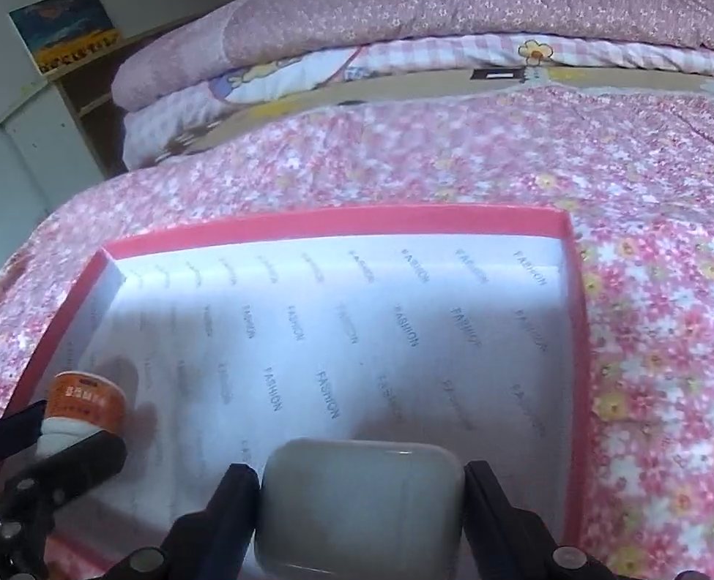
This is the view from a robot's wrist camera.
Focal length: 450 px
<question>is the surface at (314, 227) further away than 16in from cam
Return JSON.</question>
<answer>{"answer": false}</answer>
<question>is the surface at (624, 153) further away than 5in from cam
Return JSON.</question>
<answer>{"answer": true}</answer>
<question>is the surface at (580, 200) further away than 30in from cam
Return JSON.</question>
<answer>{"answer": false}</answer>
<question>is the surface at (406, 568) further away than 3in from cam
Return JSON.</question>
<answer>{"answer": true}</answer>
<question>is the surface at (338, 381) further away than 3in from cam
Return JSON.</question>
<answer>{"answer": true}</answer>
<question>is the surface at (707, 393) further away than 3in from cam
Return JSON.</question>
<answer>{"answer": true}</answer>
